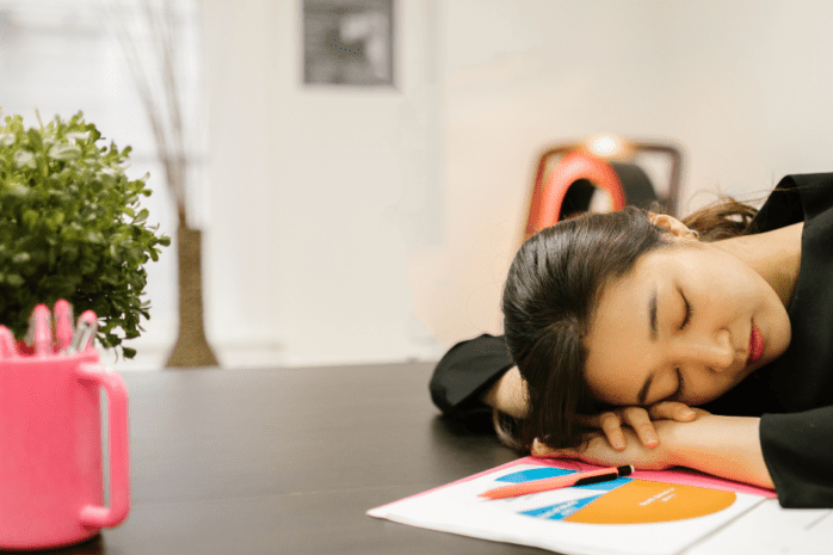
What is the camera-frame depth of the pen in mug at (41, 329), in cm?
54.2
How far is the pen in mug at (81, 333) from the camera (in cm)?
56.8
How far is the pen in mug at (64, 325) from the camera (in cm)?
55.1
